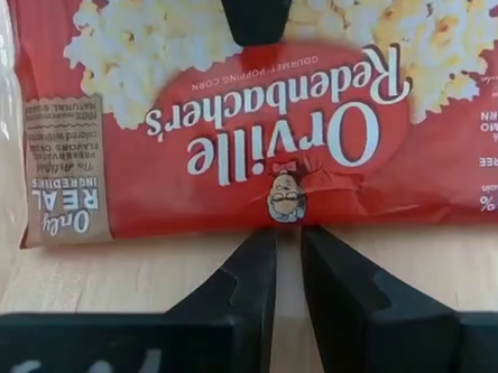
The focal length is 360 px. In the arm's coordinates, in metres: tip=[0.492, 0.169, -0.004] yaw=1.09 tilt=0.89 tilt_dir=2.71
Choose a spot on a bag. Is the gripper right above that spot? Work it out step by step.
Bag: at (287, 103)
Going straight down, the gripper lands at: (293, 235)
Gap right in the image ~ -0.002 m
Gap up in the image ~ 0.025 m
Image right, in the arm's axes = (cos(yaw), sin(yaw)) = (cos(1.09), sin(1.09)) = (0.462, 0.887)
Image up, in the arm's axes = (-sin(yaw), cos(yaw)) = (-0.887, 0.462)
Move = gap right * image right + gap up * image up = -0.002 * (0.462, 0.887) + 0.025 * (-0.887, 0.462) = (-0.023, 0.010) m
New position = tip + move = (0.492, 0.169) + (-0.023, 0.010) = (0.469, 0.179) m
Length of the move = sqrt((-0.023)**2 + 0.010**2) = 0.025 m
Lined up (within 0.02 m)? 0.025 >= 0.02, so no
